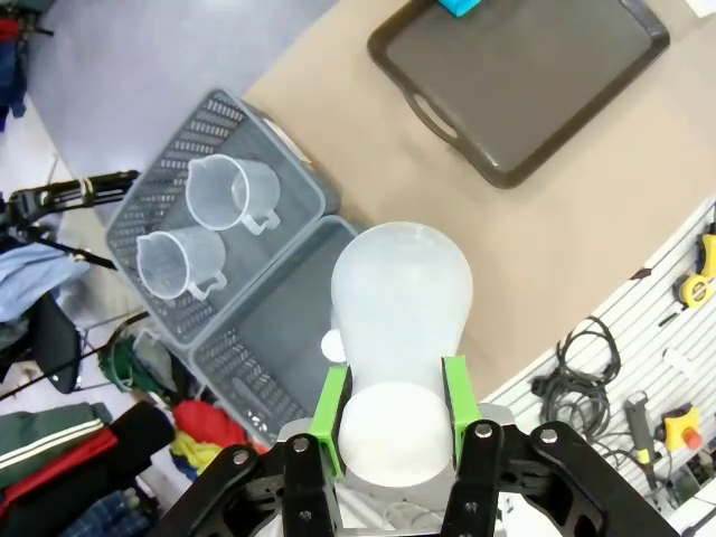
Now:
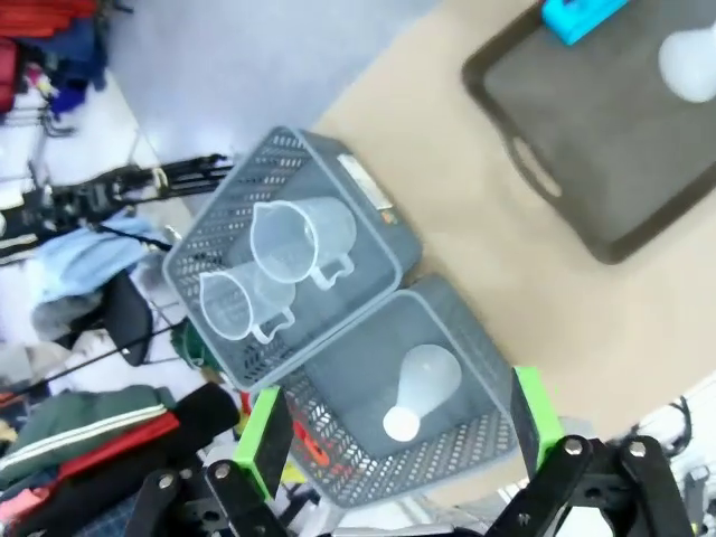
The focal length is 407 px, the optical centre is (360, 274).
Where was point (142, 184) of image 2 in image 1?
[69, 192]
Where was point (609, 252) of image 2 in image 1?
[505, 179]
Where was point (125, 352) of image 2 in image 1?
[55, 379]
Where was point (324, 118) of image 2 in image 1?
[250, 92]
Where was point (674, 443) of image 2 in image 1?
[604, 372]
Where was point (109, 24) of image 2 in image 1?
[29, 48]
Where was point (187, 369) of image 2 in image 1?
[117, 393]
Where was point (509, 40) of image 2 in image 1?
[406, 16]
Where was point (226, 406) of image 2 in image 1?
[160, 424]
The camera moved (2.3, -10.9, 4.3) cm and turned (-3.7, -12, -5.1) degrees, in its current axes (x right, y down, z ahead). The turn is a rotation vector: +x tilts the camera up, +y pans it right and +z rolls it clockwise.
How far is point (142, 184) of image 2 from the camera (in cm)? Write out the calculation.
Same point in image 1: (69, 192)
Lens distortion: too large to triangulate
Estimated depth: about 107.9 cm
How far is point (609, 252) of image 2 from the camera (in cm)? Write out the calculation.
Same point in image 1: (505, 179)
Lens distortion: too large to triangulate
Estimated depth: about 40.2 cm
